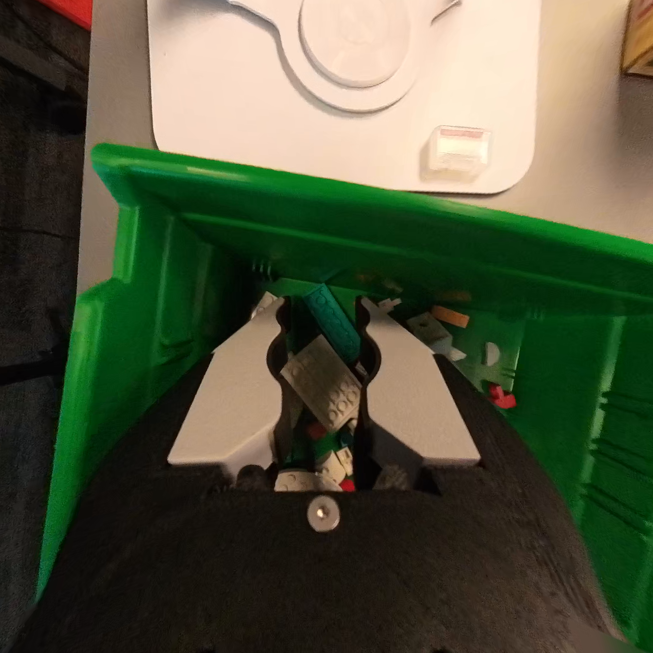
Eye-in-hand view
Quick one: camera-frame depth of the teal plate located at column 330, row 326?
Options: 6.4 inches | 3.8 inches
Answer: 6.4 inches
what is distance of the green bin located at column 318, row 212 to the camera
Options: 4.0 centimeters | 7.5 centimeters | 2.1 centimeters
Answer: 7.5 centimeters
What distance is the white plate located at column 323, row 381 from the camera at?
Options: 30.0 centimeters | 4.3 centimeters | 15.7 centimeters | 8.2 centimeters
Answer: 15.7 centimeters
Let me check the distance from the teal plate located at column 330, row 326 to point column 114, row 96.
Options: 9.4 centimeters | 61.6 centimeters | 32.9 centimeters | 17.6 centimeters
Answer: 17.6 centimeters
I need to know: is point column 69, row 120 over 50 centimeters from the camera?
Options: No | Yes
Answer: Yes
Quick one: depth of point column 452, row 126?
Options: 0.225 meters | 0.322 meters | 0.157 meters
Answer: 0.157 meters
